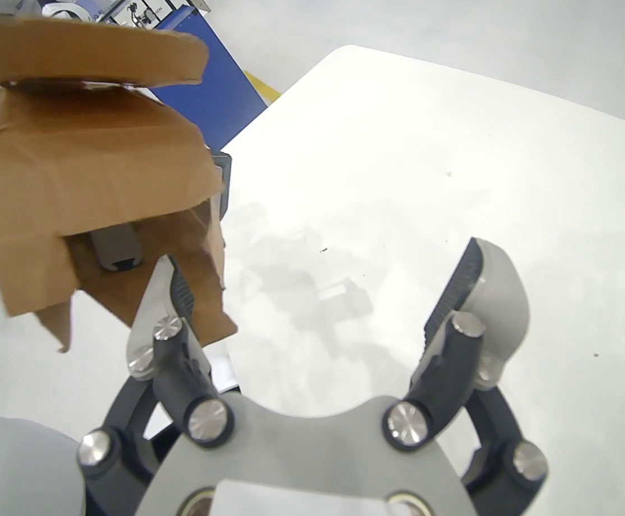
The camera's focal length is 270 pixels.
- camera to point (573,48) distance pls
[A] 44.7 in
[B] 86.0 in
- A
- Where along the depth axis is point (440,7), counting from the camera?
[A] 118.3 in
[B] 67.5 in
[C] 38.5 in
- B
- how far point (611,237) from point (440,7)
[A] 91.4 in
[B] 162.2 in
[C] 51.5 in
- A
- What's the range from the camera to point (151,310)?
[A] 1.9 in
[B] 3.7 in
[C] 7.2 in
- B
